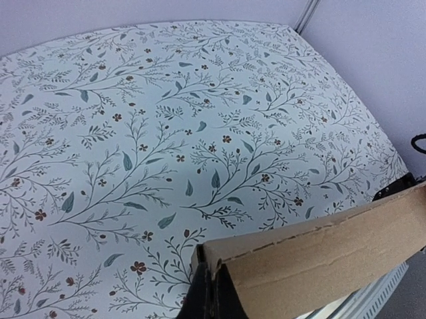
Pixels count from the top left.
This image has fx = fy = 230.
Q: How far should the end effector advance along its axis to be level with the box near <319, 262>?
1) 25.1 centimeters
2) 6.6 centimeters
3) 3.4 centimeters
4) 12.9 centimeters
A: 3)
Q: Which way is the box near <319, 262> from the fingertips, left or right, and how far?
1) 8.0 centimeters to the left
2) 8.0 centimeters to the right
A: 2)
